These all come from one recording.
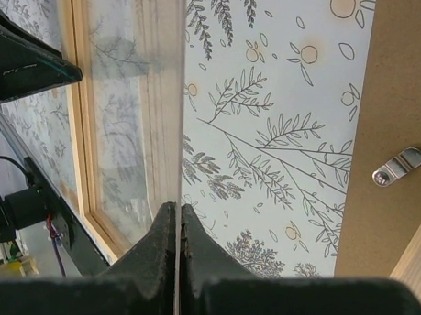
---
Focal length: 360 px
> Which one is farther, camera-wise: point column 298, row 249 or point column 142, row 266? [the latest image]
Point column 298, row 249 is further away.
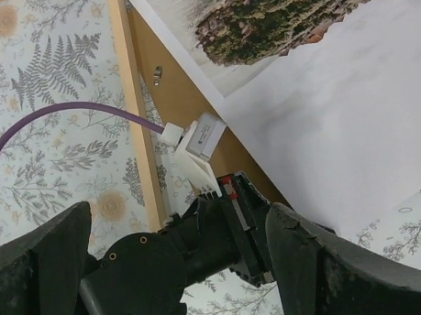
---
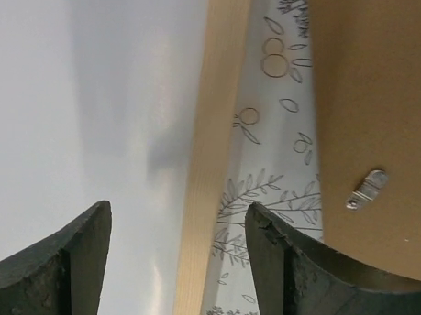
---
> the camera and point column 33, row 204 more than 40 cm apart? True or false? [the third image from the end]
True
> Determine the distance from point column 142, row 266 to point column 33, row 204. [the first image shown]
About 56.2 cm, straight-line.
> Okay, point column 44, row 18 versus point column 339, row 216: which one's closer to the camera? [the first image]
Point column 339, row 216 is nearer the lens.
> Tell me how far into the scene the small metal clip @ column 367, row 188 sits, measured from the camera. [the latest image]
Close to 16.6 cm.
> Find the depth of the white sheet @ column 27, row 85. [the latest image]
Around 17.5 cm.
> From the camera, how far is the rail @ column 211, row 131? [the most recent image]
16.8 cm.
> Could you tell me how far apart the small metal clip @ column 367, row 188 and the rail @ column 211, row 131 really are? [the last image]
About 7.5 cm, straight-line.
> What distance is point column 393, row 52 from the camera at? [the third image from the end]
About 13.8 cm.
